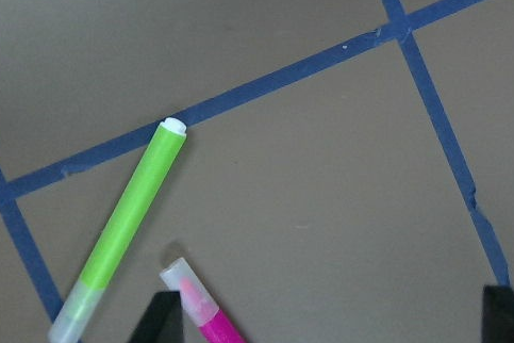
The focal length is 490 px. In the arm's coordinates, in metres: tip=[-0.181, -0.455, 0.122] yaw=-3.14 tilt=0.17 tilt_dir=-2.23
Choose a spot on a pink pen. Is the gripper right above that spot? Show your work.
Pink pen: at (211, 320)
Spot straight below the gripper: (292, 228)
Gap right in the picture ~ -0.046 m
Gap up in the picture ~ -0.046 m
Picture right, in the arm's axes = (cos(yaw), sin(yaw)) = (cos(-3.14), sin(-3.14)) = (-1.000, -0.002)
Picture up, in the arm's axes = (-sin(yaw), cos(yaw)) = (0.002, -1.000)
Move = gap right * picture right + gap up * picture up = -0.046 * (-1.000, -0.002) + (-0.046) * (0.002, -1.000) = (0.046, 0.046) m
Target = tip + move = (-0.181, -0.455) + (0.046, 0.046) = (-0.135, -0.409) m
Length of the move = sqrt(0.046**2 + 0.046**2) = 0.065 m
Lined up (within 0.02 m)? 0.065 >= 0.02, so no
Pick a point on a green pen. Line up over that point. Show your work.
Green pen: at (166, 143)
Spot straight below the gripper: (292, 228)
Gap right in the picture ~ -0.067 m
Gap up in the picture ~ 0.051 m
Picture right, in the arm's axes = (cos(yaw), sin(yaw)) = (cos(-3.14), sin(-3.14)) = (-1.000, -0.002)
Picture up, in the arm's axes = (-sin(yaw), cos(yaw)) = (0.002, -1.000)
Move = gap right * picture right + gap up * picture up = -0.067 * (-1.000, -0.002) + 0.051 * (0.002, -1.000) = (0.067, -0.051) m
Target = tip + move = (-0.181, -0.455) + (0.067, -0.051) = (-0.114, -0.506) m
Length of the move = sqrt(0.067**2 + (-0.051)**2) = 0.084 m
Lined up before moving (within 0.02 m)? 0.084 >= 0.02, so no
